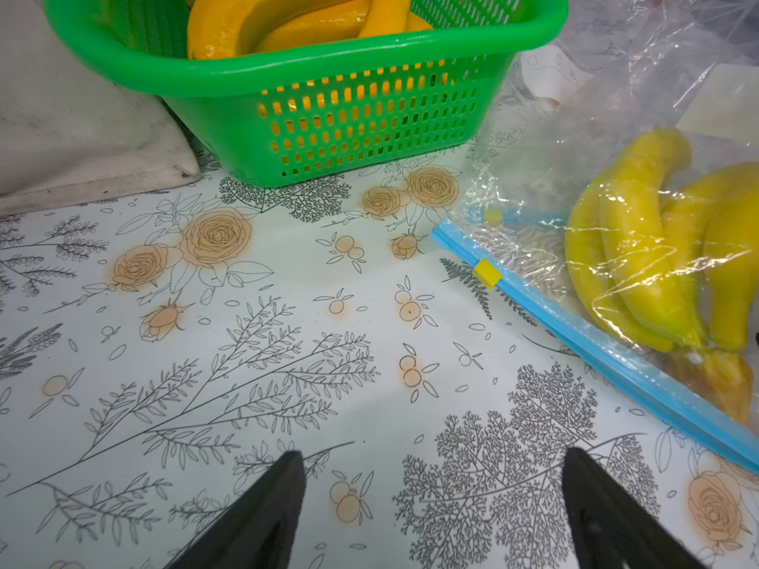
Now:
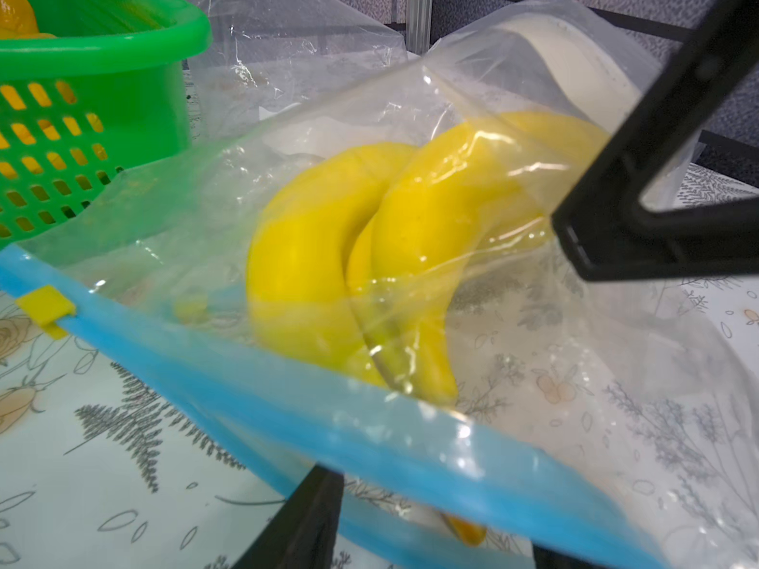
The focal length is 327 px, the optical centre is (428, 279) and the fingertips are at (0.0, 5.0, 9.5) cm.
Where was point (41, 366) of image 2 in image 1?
[414, 225]
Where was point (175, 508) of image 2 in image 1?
[503, 332]
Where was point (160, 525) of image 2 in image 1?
[497, 337]
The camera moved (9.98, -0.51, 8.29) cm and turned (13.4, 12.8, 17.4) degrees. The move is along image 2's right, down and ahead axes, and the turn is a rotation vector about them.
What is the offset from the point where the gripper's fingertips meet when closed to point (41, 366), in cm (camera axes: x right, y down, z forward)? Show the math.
Match in image 1: (414, 225)
Lens distortion: small
With the camera's turn undone = (414, 225) rotated by (-13.4, -12.8, -17.4) degrees = (336, 319)
Parallax in x = 336 - 41 = 295 px
Pixels from centre = 336 - 428 = -92 px
Depth = (focal length * move right - pixels from centre * move ahead) / parallax = (327 * 9.98 - (-92) * 8.29) / 295 = (3263.46 - (-762.68)) / 295 = 4026.14 / 295 = 13.6 cm
Right of the camera ≈ -16.2 cm
Down from the camera ≈ 3.4 cm
From the fingertips = (right, down, depth) - fingertips = (-16.2, 3.4, 13.6) - (0.0, 5.0, 9.5) = (-16.2, -1.6, 4.1) cm
Between the fingers? no
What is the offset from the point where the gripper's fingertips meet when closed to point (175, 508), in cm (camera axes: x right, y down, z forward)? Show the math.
Match in image 1: (503, 332)
Lens distortion: small
With the camera's turn undone = (503, 332) rotated by (-13.4, -12.8, -17.4) degrees = (456, 396)
Parallax in x = 456 - 175 = 281 px
Pixels from centre = 456 - 428 = 28 px
Depth = (focal length * move right - pixels from centre * move ahead) / parallax = (327 * 9.98 - 28 * 8.29) / 281 = (3263.46 - 232.12) / 281 = 3031.34 / 281 = 10.8 cm
Right of the camera ≈ -8.4 cm
Down from the camera ≈ 7.1 cm
From the fingertips = (right, down, depth) - fingertips = (-8.4, 7.1, 10.8) - (0.0, 5.0, 9.5) = (-8.4, 2.1, 1.3) cm
Between the fingers? no
